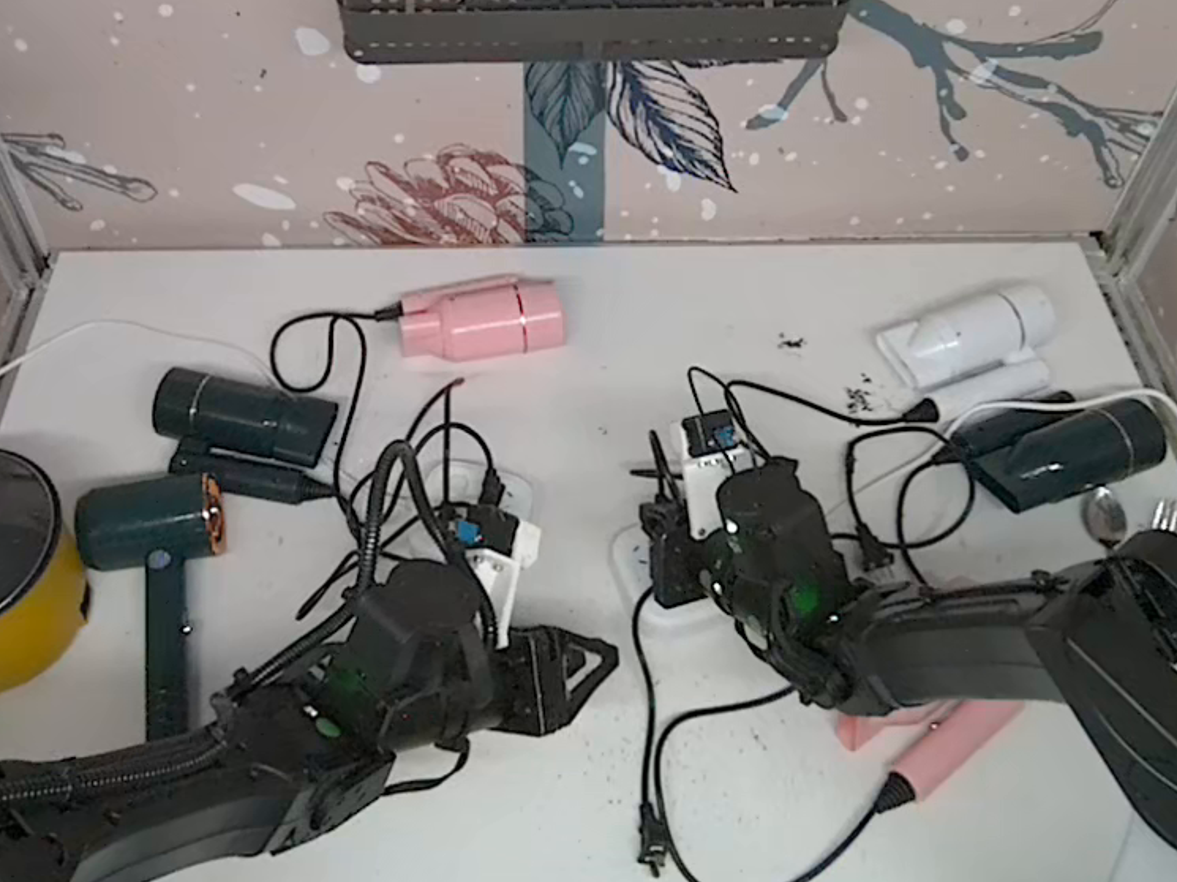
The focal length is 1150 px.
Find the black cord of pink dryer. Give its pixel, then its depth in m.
(384, 313), 1.154 m
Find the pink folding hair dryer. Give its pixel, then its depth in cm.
(470, 318), 110.0 cm
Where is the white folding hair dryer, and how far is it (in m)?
(996, 346), 1.092 m
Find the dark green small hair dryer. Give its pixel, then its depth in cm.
(263, 444), 102.3 cm
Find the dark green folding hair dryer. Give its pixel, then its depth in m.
(1037, 457), 1.006 m
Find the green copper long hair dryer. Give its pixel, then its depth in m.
(152, 527), 0.949 m
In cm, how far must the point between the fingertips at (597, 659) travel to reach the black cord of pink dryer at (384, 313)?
45.7
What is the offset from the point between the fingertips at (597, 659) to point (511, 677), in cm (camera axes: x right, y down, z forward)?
-6.2, -1.2, -8.4
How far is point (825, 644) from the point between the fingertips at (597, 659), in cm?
18.2
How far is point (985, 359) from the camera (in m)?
1.10
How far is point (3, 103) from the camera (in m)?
1.10
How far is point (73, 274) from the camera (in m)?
1.23
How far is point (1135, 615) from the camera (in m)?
0.56
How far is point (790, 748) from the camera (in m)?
0.89
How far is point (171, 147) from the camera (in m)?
1.17
